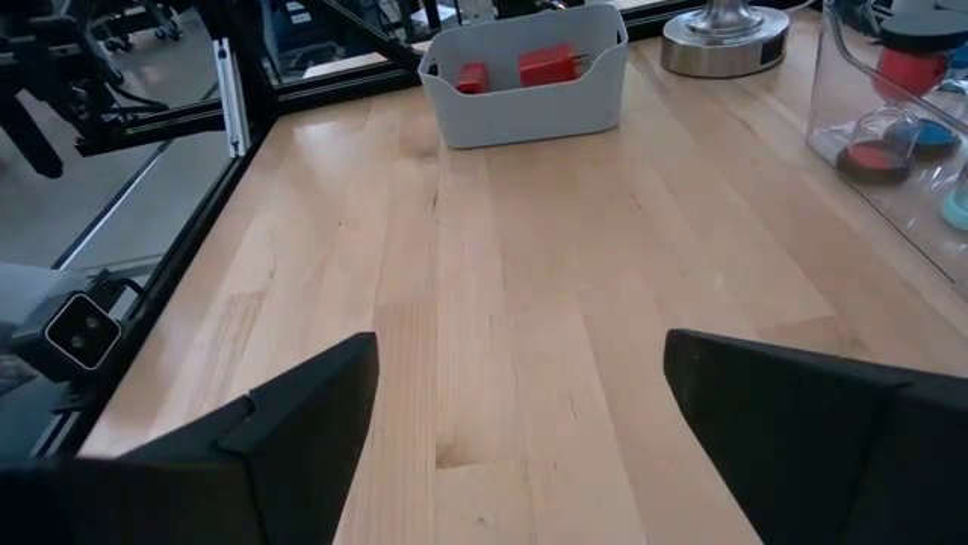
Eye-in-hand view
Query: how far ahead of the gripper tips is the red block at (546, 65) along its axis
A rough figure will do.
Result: 425 mm.
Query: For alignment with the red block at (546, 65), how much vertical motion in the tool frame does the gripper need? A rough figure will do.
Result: Up by 75 mm.
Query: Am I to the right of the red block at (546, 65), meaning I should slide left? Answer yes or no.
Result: No.
